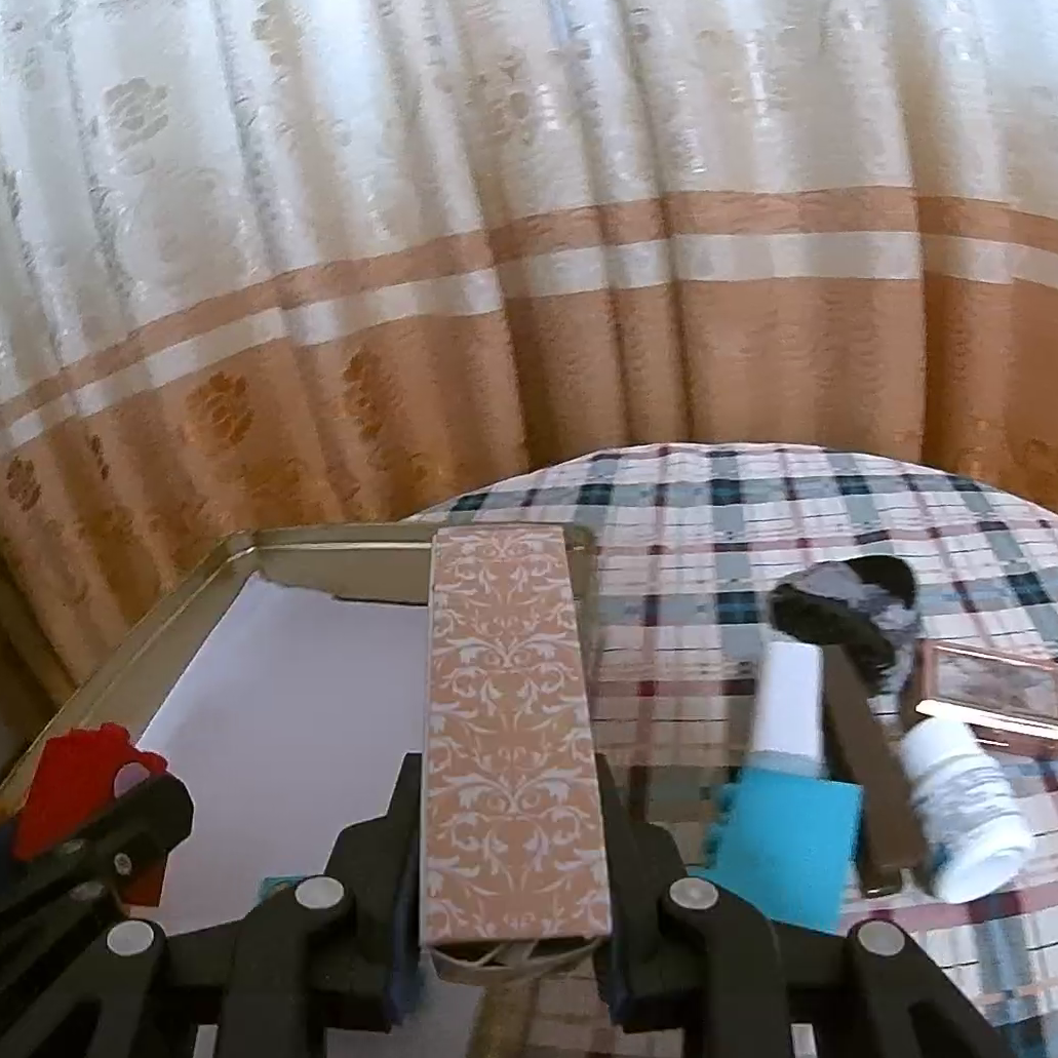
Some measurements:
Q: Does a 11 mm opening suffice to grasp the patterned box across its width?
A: no
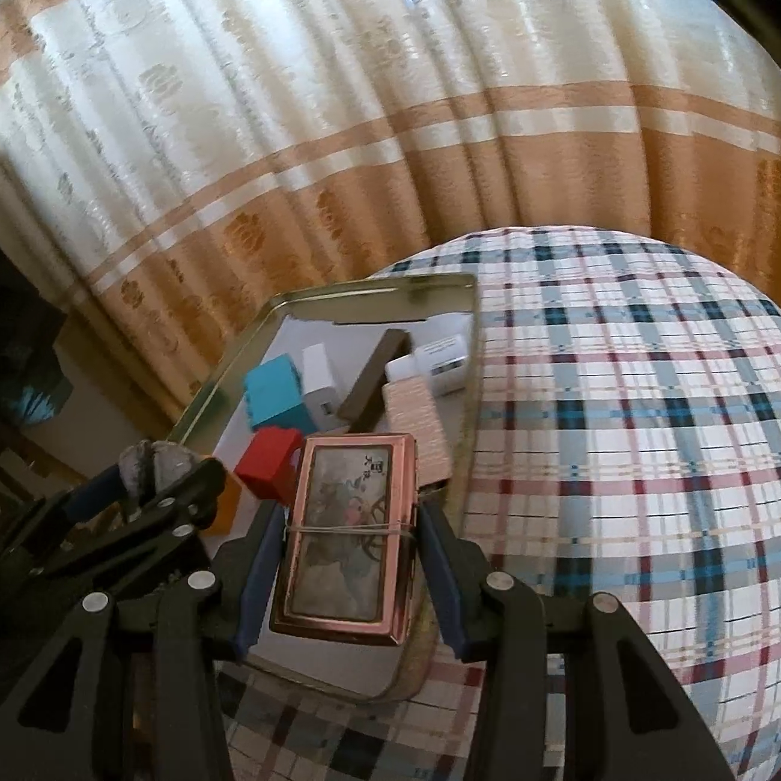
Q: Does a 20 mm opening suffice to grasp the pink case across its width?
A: no
